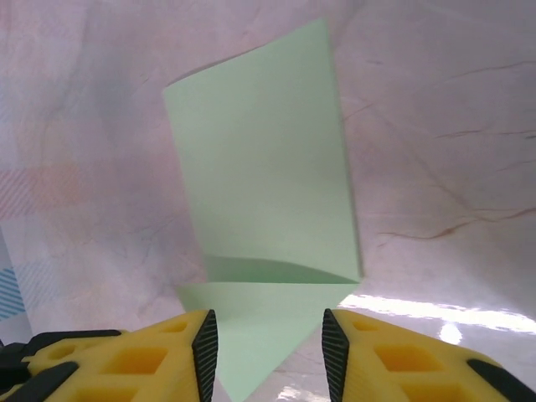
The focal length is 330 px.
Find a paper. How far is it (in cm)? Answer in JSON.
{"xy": [255, 117], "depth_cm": 14.7}
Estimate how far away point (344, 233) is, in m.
0.131
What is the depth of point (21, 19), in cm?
29.5
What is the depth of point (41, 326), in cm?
50.7
